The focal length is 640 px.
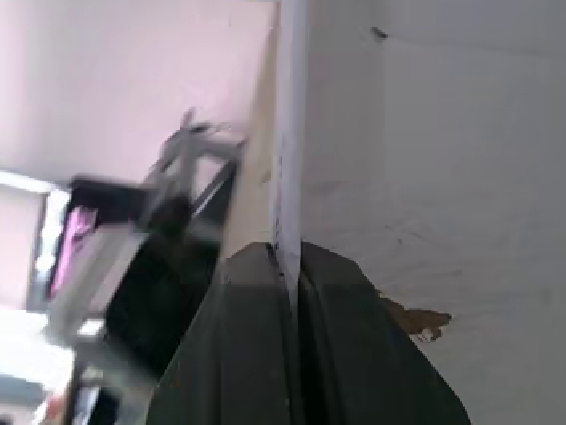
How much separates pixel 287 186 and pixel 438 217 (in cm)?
3.7

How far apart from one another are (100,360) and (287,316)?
163 mm

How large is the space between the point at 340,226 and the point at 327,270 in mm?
34

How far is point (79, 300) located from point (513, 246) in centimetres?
14.9

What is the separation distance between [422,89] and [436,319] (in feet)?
0.141

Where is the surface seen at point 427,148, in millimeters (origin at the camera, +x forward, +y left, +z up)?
(119, -26, 12)

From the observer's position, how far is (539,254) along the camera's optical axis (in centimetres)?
11.8

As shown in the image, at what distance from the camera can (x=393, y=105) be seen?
0.121m

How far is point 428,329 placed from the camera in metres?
0.112

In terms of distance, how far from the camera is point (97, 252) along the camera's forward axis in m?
0.219

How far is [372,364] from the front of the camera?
68mm

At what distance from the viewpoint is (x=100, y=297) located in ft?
0.688

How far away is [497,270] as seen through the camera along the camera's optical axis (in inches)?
4.54

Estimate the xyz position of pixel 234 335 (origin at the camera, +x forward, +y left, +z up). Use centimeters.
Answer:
(7.0, 0.5, -1.4)

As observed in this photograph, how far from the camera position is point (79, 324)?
211 mm

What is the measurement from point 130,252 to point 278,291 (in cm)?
14.4

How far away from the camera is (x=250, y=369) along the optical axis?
6.6 centimetres

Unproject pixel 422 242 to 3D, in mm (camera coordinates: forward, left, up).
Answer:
(115, -25, -5)
